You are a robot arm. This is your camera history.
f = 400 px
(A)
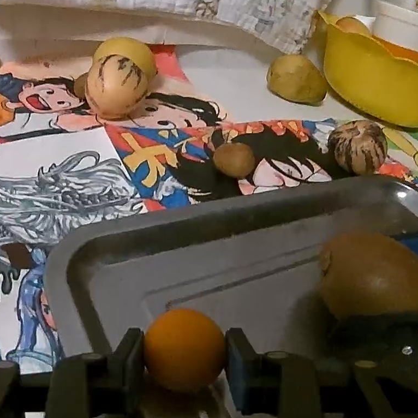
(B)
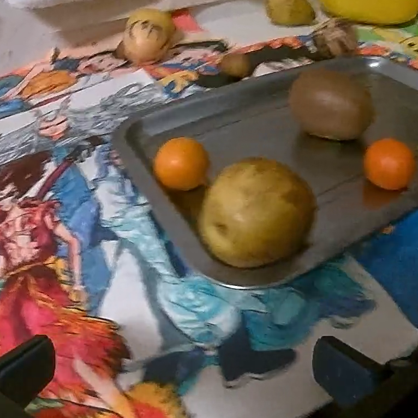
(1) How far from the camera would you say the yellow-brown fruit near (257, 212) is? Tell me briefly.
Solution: Approximately 6.9 in.
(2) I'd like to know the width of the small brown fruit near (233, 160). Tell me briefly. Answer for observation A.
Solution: Just about 1.2 in.
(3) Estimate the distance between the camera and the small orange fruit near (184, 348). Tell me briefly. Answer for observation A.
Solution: Estimated at 5.5 in.
